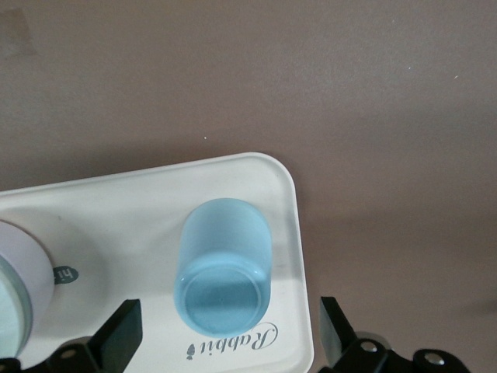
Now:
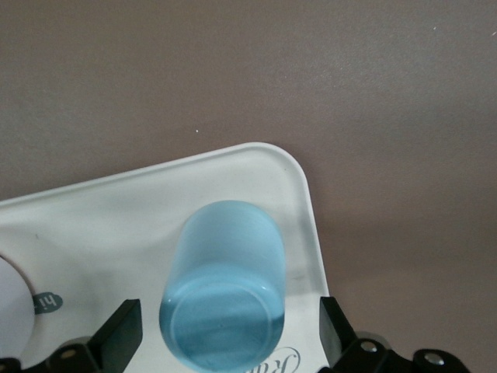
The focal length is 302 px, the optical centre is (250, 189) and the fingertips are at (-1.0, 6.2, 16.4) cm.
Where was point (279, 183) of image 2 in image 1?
[272, 186]
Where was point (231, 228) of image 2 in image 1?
[230, 224]
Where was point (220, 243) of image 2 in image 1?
[223, 236]
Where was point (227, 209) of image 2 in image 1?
[227, 206]
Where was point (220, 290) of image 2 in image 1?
[223, 273]
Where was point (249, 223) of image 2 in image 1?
[245, 219]
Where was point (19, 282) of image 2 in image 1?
[42, 256]
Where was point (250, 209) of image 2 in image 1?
[246, 207]
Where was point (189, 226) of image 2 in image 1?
[193, 218]
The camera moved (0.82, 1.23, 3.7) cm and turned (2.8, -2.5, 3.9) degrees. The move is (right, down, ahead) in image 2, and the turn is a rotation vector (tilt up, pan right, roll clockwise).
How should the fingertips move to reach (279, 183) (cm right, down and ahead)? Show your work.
Match in image 1: (272, 186)
Lens distortion: small
With the camera's turn undone = (272, 186) rotated by (-2.8, 2.5, -3.9) degrees = (286, 199)
Parallax in y = 199 - 183 = 16 px
Pixels from centre = 199 - 189 = 10 px
Depth = (focal length * move down - pixels from centre * move ahead) / parallax = (302 * 1.23 - 10 * 3.7) / 16 = (371.46 - 37) / 16 = 334.46 / 16 = 20.9 cm
Right of the camera = (x - centre x) * depth / focal length = (279 - 250) * 20.9 / 302 = 2.0 cm
Down from the camera = (y - centre y) * depth / focal length = (183 - 189) * 20.9 / 302 = -0.4 cm
Offset = (right, down, depth) - fingertips = (2.0, -0.4, 20.9) - (-1.0, 6.2, 16.4) = (3.0, -6.6, 4.5) cm
Between the fingers? no
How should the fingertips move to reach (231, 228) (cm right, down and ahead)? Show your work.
Match in image 1: (230, 224)
Lens distortion: small
With the camera's turn undone = (230, 224) rotated by (-2.8, 2.5, -3.9) degrees = (246, 240)
Parallax in x = 246 - 231 = 15 px
Pixels from centre = 246 - 250 = -4 px
Depth = (focal length * move right - pixels from centre * move ahead) / parallax = (302 * 0.82 - (-4) * 3.7) / 15 = (247.64 - (-14.8)) / 15 = 262.44 / 15 = 17.5 cm
Right of the camera = (x - centre x) * depth / focal length = (231 - 250) * 17.5 / 302 = -1.1 cm
Down from the camera = (y - centre y) * depth / focal length = (228 - 189) * 17.5 / 302 = 2.3 cm
Offset = (right, down, depth) - fingertips = (-1.1, 2.3, 17.5) - (-1.0, 6.2, 16.4) = (-0.1, -3.9, 1.1) cm
Between the fingers? no
